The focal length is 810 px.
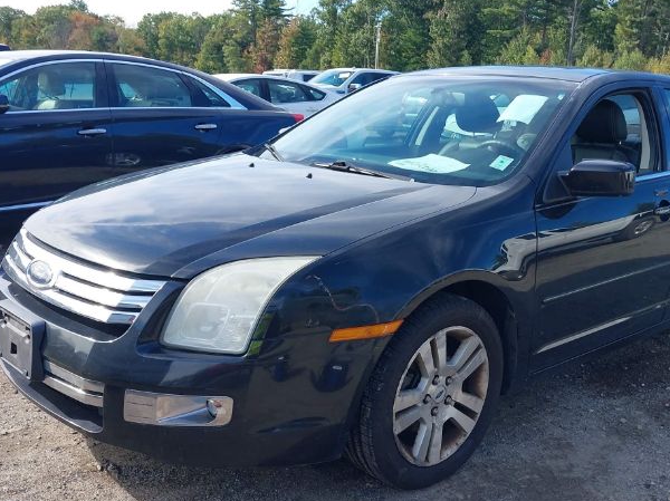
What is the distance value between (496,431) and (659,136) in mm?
1816

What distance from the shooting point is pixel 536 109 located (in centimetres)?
374

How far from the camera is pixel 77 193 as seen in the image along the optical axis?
3714 millimetres

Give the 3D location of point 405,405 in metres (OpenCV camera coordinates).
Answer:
(0.26, 0.57, 2.96)

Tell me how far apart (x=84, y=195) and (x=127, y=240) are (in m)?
0.81

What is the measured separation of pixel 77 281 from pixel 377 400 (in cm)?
113

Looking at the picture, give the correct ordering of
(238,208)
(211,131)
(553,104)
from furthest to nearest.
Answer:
(211,131) → (553,104) → (238,208)

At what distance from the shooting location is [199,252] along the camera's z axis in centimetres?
275

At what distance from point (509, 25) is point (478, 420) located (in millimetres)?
70809

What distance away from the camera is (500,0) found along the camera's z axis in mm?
69829

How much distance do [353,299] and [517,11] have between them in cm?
7049

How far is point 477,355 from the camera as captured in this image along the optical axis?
317cm

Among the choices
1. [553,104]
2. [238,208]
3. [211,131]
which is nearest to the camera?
[238,208]

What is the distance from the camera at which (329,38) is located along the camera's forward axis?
7449 cm

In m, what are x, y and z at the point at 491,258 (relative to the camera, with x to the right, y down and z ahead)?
(0.61, 0.03, 3.12)

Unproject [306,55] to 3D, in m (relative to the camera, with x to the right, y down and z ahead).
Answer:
(-2.59, -17.95, 74.81)

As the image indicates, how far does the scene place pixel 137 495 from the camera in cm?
299

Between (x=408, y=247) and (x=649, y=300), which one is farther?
(x=649, y=300)

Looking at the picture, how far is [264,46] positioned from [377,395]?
266 ft

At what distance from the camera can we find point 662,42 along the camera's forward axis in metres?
61.7

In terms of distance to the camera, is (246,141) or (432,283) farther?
(246,141)

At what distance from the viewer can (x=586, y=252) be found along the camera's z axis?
3545 millimetres
